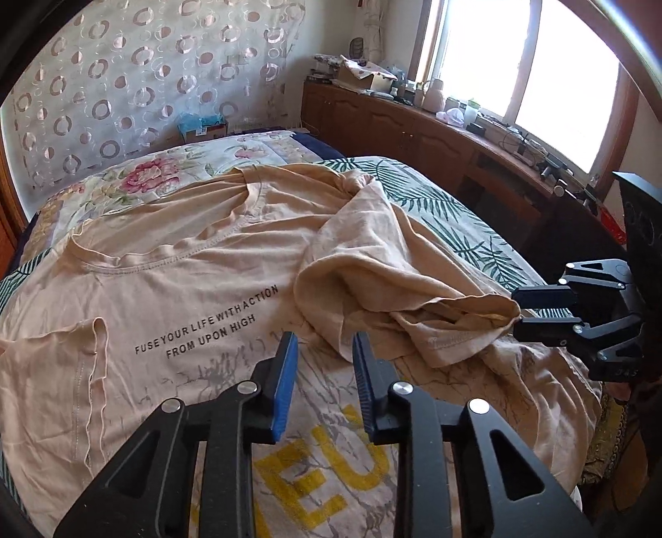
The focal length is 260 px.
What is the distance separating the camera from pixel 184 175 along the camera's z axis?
0.80 meters

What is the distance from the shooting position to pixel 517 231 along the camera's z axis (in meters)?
0.94

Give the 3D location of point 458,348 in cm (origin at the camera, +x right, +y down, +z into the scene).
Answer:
(8.2, 4.2, 13.6)

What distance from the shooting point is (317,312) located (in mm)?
153

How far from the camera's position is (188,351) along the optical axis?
132 mm

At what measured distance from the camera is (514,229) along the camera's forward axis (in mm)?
956

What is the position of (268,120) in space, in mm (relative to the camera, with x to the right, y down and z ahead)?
(-430, -1233, 1680)

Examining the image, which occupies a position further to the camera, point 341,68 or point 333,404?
point 341,68

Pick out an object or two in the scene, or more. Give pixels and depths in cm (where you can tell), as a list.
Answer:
- beige T-shirt [199, 290]: 16.2 cm
- patterned curtain [124, 83]
- wooden cabinet [414, 128]: 114.0 cm

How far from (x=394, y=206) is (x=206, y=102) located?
1844mm

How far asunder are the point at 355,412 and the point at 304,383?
3.2 cm

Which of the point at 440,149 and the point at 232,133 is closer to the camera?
the point at 440,149

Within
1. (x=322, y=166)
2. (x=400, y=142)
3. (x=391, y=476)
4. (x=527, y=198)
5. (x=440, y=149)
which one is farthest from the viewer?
(x=400, y=142)

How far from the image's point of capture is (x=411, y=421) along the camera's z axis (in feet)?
0.20

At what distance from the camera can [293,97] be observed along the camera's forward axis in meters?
1.67

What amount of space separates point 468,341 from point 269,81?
2.05 meters

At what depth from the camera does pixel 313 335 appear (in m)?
0.15

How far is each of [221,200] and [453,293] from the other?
21.7 cm
